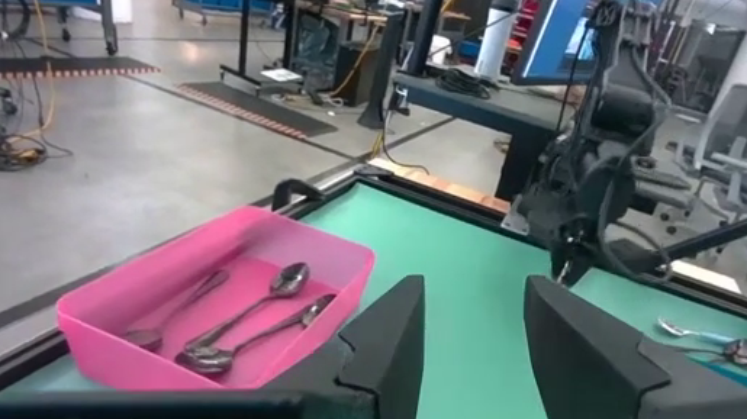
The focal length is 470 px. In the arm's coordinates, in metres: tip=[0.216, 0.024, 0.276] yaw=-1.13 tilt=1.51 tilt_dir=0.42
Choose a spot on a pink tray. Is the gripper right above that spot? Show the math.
Pink tray: at (96, 310)
Where the gripper would land: below the picture
Offset right in the picture: about -0.254 m
Offset up in the picture: about 0.249 m
Picture right, in the arm's axes = (cos(yaw), sin(yaw)) = (cos(-1.13), sin(-1.13)) = (0.427, -0.904)
Picture up, in the arm's axes = (-sin(yaw), cos(yaw)) = (0.904, 0.427)
Move = offset right * picture right + offset up * picture up = -0.254 * (0.427, -0.904) + 0.249 * (0.904, 0.427) = (0.117, 0.336) m
New position = tip + move = (0.216, 0.024) + (0.117, 0.336) = (0.333, 0.360) m
Distance to move = sqrt(0.117^2 + 0.336^2) = 0.356 m
Lined up (within 0.02 m)? 0.356 >= 0.02, so no
